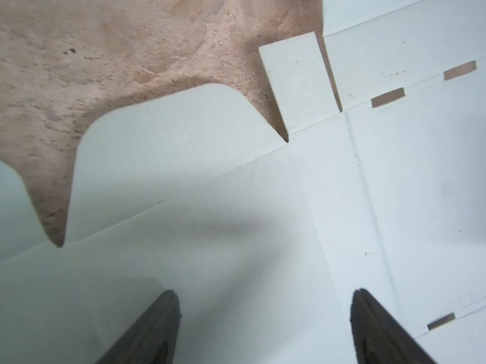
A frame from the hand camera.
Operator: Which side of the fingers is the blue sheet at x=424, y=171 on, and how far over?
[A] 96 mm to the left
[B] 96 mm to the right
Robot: B
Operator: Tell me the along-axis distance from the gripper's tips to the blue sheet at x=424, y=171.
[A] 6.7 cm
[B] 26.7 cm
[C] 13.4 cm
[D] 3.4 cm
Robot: A
